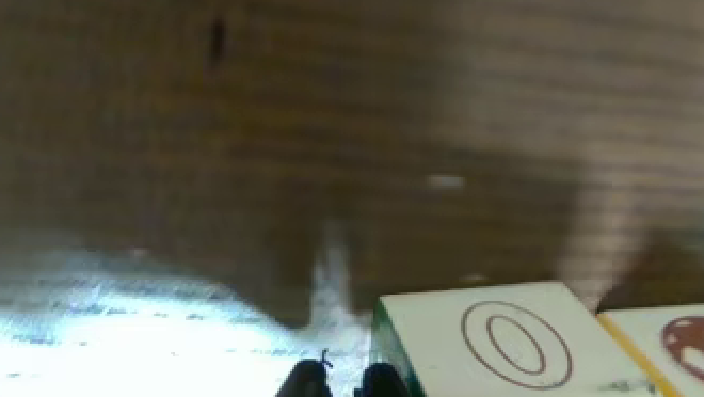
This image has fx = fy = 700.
**Which of the spot at <77, 75> and the spot at <265, 376> is at the front, depth-wise?**
the spot at <77, 75>

**Tell me how far into the scene the spot at <348, 67> sits, measured from the camera.**
9.1 centimeters

**what's the real distance the spot at <427, 267> to the spot at <77, 75>**
5.7 centimeters

**If I'm looking through this camera, how far away is the spot at <427, 267>?**
10.7 centimeters

**how far between the spot at <549, 261> and the spot at <348, 67>**
4.7 centimeters

**Give me the range from the camera to the spot at <549, 261>.**
11.2 centimeters

**please estimate depth for the spot at <82, 270>**
9.5 centimeters

